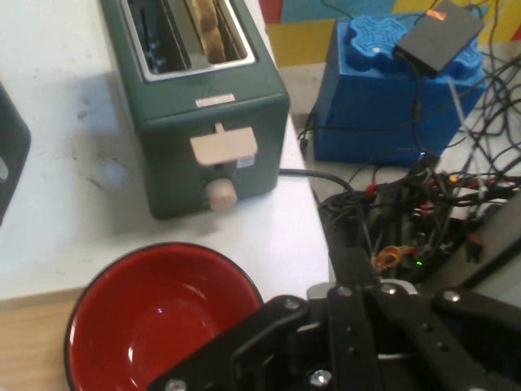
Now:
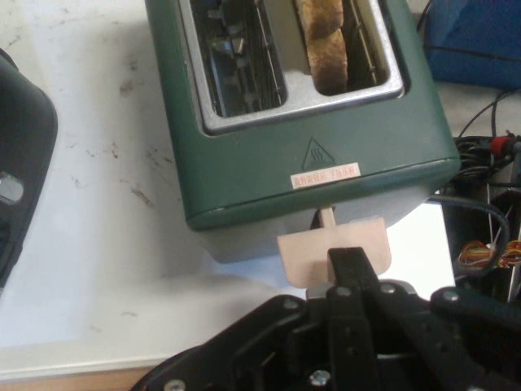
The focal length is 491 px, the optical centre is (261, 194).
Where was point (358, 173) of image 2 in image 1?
[233, 99]
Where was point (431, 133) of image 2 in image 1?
[272, 80]
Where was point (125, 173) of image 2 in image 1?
[82, 168]
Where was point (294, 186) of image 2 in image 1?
[198, 106]
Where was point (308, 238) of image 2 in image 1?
[209, 139]
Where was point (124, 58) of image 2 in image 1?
[80, 97]
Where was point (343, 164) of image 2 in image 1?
[225, 94]
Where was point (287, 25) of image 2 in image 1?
[190, 34]
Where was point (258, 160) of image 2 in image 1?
[176, 94]
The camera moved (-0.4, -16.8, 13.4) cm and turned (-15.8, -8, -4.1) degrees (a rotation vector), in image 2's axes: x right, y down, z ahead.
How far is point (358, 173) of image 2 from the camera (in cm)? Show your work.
In image 1: (233, 99)
Lens distortion: small
Corrected for the turn = (233, 99) rotated by (15.8, 8, 4.1) degrees = (316, -54)
Disparity in y = -54 − 173 = -227 px
Pixels from centre = -54 − 194 = -248 px
Depth = (focal length × move down − pixels from centre × move ahead) ÷ disparity = (491 × (-16.8) − (-248) × 13.4) ÷ (-227) = (-8248.8 − (-3323.2)) ÷ (-227) = -4925.6 ÷ (-227) = 21.7 cm
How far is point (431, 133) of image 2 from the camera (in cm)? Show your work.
In image 1: (272, 80)
Lens distortion: small
Corrected for the turn = (272, 80) rotated by (15.8, 8, 4.1) degrees = (361, -76)
Disparity in y = -76 − 133 = -209 px
Pixels from centre = -76 − 194 = -270 px
Depth = (focal length × move down − pixels from centre × move ahead) ÷ disparity = (491 × (-16.8) − (-270) × 13.4) ÷ (-209) = (-8248.8 − (-3618)) ÷ (-209) = -4630.8 ÷ (-209) = 22.2 cm
